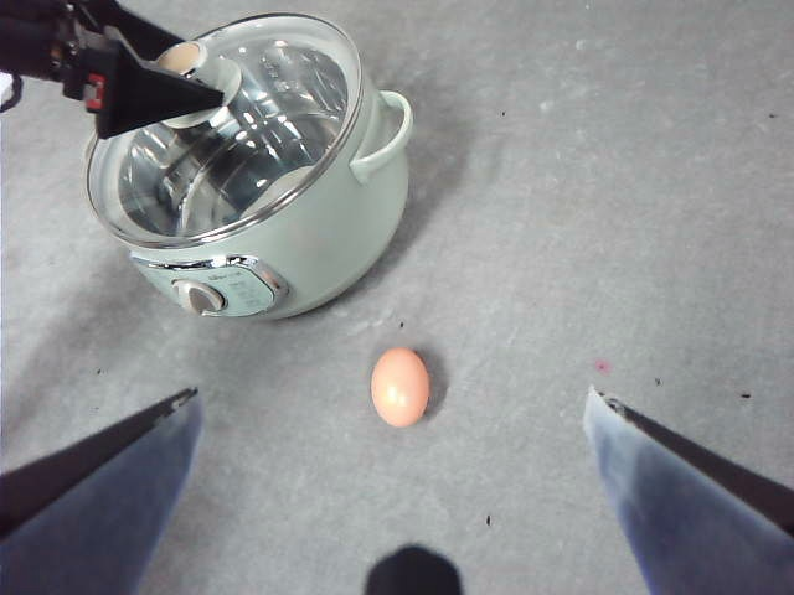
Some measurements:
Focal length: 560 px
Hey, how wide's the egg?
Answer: 4.4 centimetres
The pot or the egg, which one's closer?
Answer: the egg
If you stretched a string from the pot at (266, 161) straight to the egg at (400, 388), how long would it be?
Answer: 26.8 centimetres
